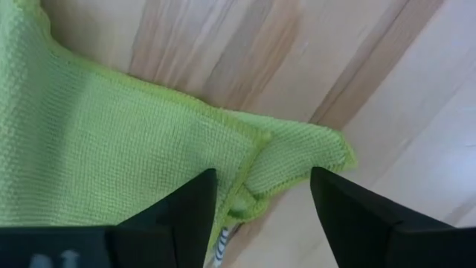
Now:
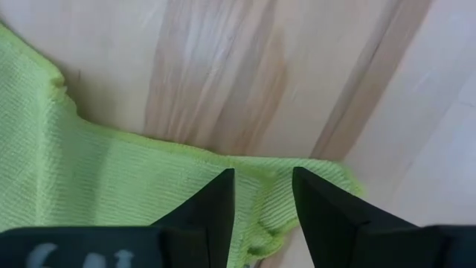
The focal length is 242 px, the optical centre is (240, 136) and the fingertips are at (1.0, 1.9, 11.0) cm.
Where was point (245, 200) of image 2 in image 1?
[232, 159]
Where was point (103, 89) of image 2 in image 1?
[85, 12]
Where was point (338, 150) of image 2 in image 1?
[338, 118]
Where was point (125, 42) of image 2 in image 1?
out of view
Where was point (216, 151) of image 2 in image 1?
[208, 101]
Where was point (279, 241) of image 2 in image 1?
[262, 206]
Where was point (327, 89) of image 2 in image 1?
[339, 50]
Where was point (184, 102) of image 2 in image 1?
[180, 40]
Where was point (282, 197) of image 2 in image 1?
[273, 160]
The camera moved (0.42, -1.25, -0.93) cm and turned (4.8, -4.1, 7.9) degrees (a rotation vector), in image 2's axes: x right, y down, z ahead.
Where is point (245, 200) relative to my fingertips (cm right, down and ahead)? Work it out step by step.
Match in image 1: (232, 159)
Lens distortion: small
Without the rotation = (232, 159) rotated by (-4.8, 4.1, -7.9) degrees = (254, 179)
Parallax in y = 179 - 200 = -21 px
Pixels from centre = 179 - 136 = 43 px
Depth = (focal length * move down - pixels from centre * move ahead) / parallax = (242 * (-1.25) - 43 * (-0.93)) / (-21) = (-302.5 - (-39.99)) / (-21) = -262.51 / (-21) = 12.5 cm
Right of the camera = (x - centre x) * depth / focal length = (245 - 240) * 12.5 / 242 = 0.3 cm
Down from the camera = (y - centre y) * depth / focal length = (200 - 136) * 12.5 / 242 = 3.3 cm
Offset = (right, down, depth) - fingertips = (0.3, 3.3, 12.5) - (1.0, 1.9, 11.0) = (-0.7, 1.4, 1.5) cm
Would closing now pinch that exact spot? no
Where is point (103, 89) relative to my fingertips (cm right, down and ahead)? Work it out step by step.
Match in image 1: (85, 12)
Lens distortion: small
Without the rotation = (85, 12) rotated by (-4.8, 4.1, -7.9) degrees = (100, 60)
Parallax in y = 60 - 89 = -29 px
Pixels from centre = 60 - 136 = -76 px
Depth = (focal length * move down - pixels from centre * move ahead) / parallax = (242 * (-1.25) - (-76) * (-0.93)) / (-29) = (-302.5 - 70.68) / (-29) = -373.18 / (-29) = 12.9 cm
Right of the camera = (x - centre x) * depth / focal length = (103 - 240) * 12.9 / 242 = -7.3 cm
Down from the camera = (y - centre y) * depth / focal length = (89 - 136) * 12.9 / 242 = -2.5 cm
Offset = (right, down, depth) - fingertips = (-7.3, -2.5, 12.9) - (1.0, 1.9, 11.0) = (-8.3, -4.4, 1.9) cm
Would closing now pinch that exact spot? no
